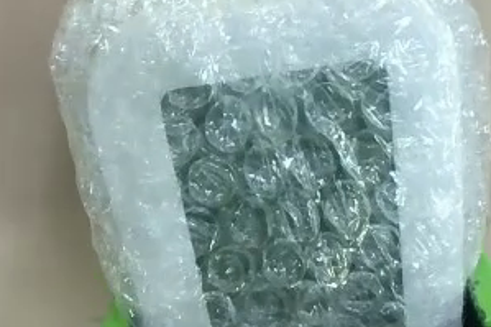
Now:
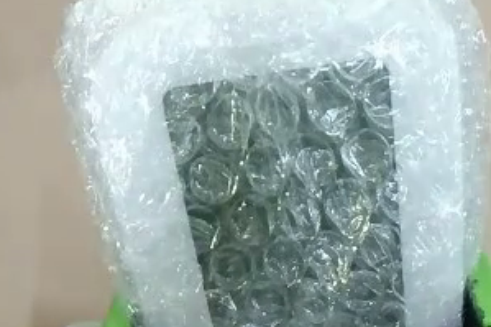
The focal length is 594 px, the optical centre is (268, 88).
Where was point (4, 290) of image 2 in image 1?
out of view
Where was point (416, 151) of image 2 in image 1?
moved
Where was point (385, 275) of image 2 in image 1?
moved
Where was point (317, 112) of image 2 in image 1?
moved
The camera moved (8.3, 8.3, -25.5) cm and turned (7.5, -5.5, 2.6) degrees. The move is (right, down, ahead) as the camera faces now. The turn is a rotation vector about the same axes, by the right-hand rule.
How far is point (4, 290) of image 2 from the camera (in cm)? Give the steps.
Same point in image 1: out of view, so can't triangulate
Depth by eye ≈ 45.9 cm
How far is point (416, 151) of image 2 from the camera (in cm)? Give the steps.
Same point in image 1: it moved, so can't triangulate
Depth by eye ≈ 10.4 cm
